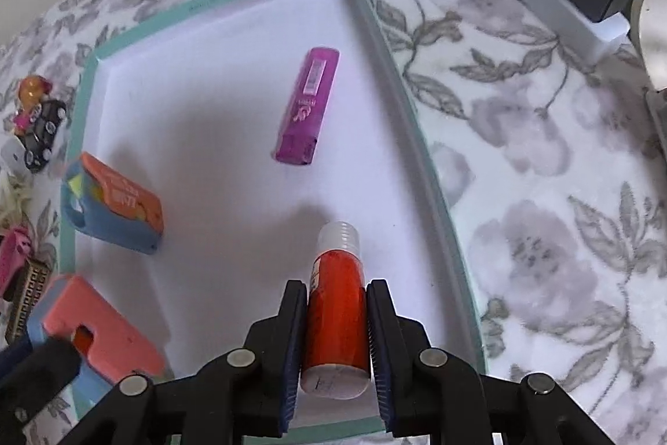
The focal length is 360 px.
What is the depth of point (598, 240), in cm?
15.8
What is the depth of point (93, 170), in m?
0.15
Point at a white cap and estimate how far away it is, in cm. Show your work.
Location: (336, 234)
Edge pixels: (318, 237), (359, 242)
Apparent size = √((359 - 318)² + (242 - 237)²) = 41 px
Actual size ≈ 1.6 cm
Depth = focal length · actual size / apparent size = 360 · 1.6 / 41 = 14.0 cm
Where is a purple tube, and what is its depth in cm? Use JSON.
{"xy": [311, 95], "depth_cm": 20.1}
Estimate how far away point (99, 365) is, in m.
0.12
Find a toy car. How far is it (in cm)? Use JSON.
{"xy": [47, 116], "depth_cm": 24.8}
